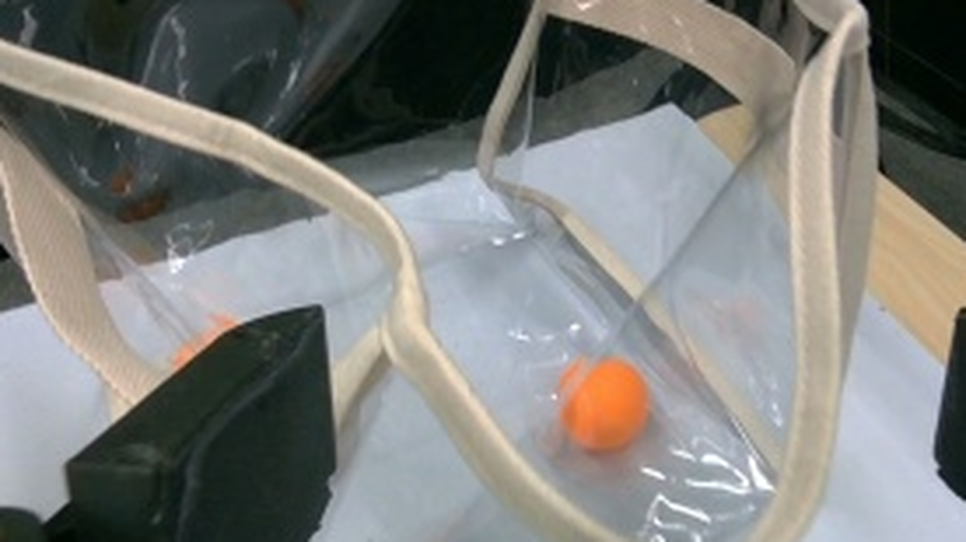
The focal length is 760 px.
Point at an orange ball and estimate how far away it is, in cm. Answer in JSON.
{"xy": [603, 389], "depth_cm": 31.7}
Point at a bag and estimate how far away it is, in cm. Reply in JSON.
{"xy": [467, 110], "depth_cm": 35.8}
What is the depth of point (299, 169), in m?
0.18
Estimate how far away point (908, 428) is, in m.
0.35
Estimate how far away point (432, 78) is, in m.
0.33
